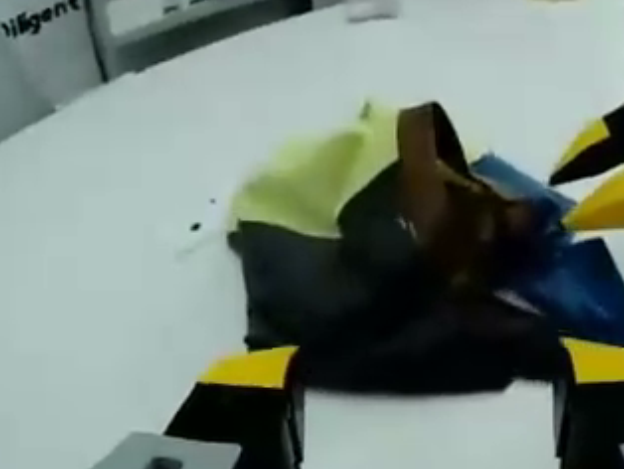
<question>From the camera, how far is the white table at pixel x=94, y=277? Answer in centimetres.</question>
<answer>31.6cm</answer>
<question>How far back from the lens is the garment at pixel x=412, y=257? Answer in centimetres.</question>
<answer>19.0cm</answer>
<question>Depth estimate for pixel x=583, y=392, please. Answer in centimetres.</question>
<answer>7.9cm</answer>
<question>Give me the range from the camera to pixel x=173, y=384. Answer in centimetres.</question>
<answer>23.1cm</answer>
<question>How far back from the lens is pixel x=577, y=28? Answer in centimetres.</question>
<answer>60.6cm</answer>
